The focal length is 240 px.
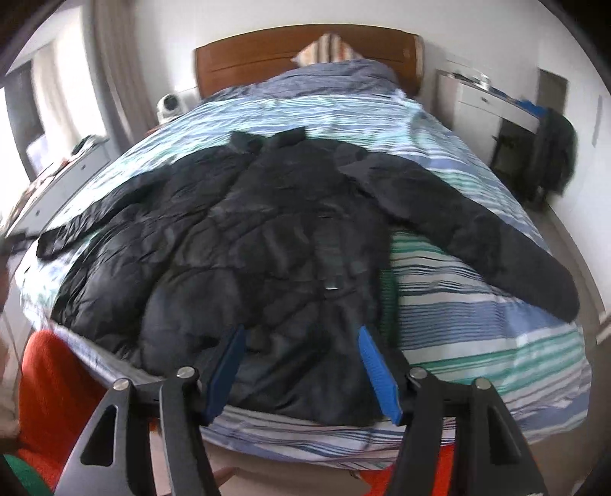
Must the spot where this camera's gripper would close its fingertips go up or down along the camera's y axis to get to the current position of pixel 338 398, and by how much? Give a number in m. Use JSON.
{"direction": "down", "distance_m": 0.054}

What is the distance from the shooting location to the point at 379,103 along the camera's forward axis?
3.176ft

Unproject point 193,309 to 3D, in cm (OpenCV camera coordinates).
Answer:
(-10.1, 4.3, 20.1)

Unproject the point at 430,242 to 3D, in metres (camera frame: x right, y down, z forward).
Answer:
(0.184, -0.031, 0.298)

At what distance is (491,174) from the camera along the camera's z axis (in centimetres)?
52.9

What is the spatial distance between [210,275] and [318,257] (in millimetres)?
117

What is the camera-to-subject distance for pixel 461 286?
0.24 m

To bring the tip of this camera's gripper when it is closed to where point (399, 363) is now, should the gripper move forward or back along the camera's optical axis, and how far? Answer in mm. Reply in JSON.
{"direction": "back", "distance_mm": 49}

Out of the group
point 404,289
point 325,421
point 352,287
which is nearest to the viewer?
point 325,421

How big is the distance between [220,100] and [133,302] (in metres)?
1.74

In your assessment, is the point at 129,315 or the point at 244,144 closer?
the point at 129,315

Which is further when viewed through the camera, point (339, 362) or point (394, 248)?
point (394, 248)

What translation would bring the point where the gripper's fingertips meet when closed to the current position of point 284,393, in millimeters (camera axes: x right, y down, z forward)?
(-13, 57, 22)

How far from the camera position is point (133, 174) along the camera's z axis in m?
0.56

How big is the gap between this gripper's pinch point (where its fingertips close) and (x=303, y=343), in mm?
54

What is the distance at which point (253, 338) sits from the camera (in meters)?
0.18

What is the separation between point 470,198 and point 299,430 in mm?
493

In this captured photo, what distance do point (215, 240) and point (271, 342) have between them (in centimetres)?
15.6

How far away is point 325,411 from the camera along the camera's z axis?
135 mm

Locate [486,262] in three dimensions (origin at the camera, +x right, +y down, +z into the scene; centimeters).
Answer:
(25.3, -0.2, 24.7)

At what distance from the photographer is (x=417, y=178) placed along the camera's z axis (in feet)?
1.17

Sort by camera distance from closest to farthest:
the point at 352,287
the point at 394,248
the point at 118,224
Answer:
the point at 352,287, the point at 394,248, the point at 118,224

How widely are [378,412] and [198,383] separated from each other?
0.415ft

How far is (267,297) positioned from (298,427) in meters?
0.13

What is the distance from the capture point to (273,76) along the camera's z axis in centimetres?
136.9

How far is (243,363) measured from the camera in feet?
0.57

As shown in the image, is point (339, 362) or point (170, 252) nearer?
point (339, 362)
